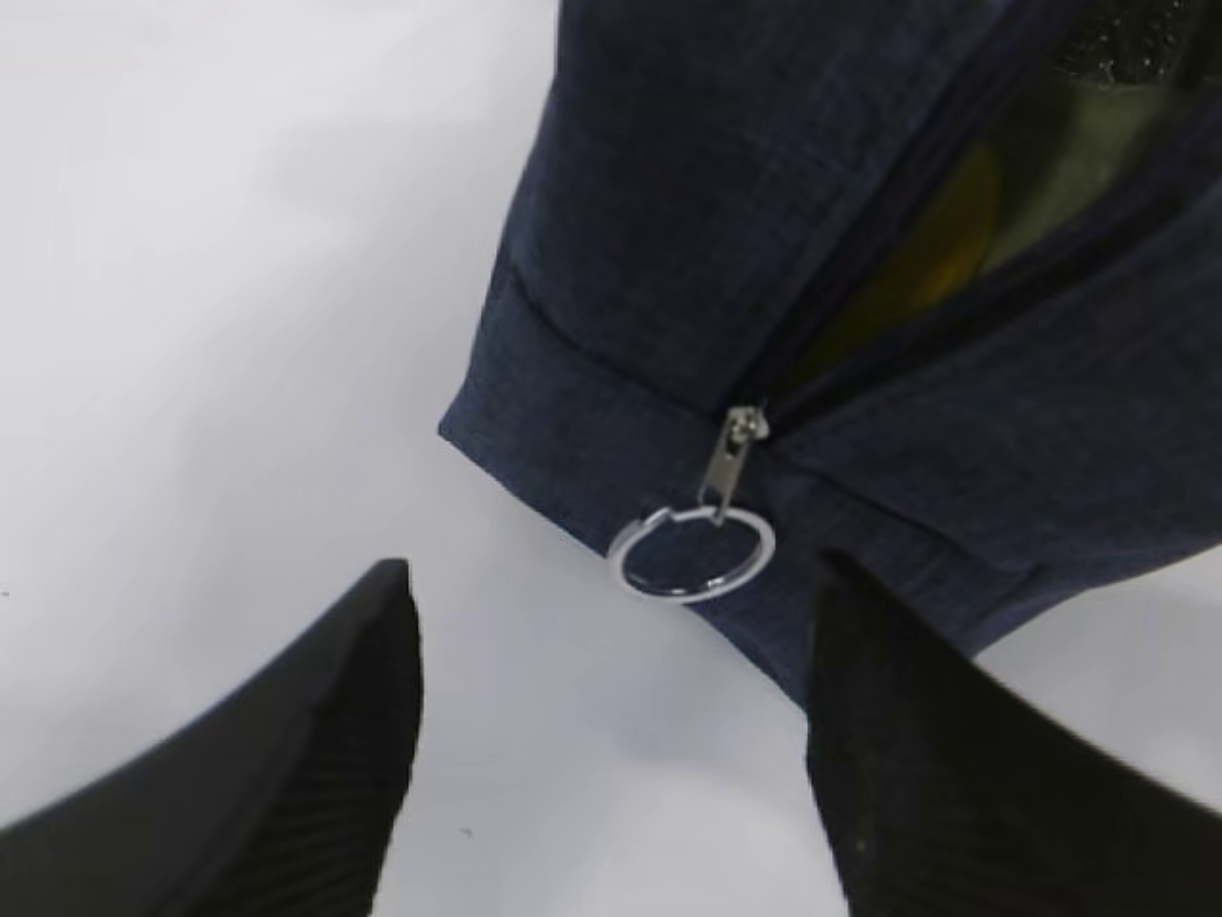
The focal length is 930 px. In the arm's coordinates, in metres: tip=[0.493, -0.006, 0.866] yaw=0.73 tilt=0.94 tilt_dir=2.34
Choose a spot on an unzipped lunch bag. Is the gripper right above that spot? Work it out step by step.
Unzipped lunch bag: at (802, 287)
Spot straight below the gripper: (622, 770)
Error right in the picture: about 0.027 m
Error up in the picture: about 0.041 m
Picture right, in the arm's axes = (cos(yaw), sin(yaw)) = (cos(0.73), sin(0.73)) = (0.745, 0.667)
Picture up, in the arm's axes = (-sin(yaw), cos(yaw)) = (-0.667, 0.745)
Move = error right * picture right + error up * picture up = 0.027 * (0.745, 0.667) + 0.041 * (-0.667, 0.745) = (-0.007, 0.049) m
Target = tip + move = (0.493, -0.006) + (-0.007, 0.049) = (0.486, 0.043) m
Length of the move = sqrt((-0.007)^2 + 0.049^2) = 0.049 m
Lined up (within 0.02 m)? 0.049 >= 0.02, so no
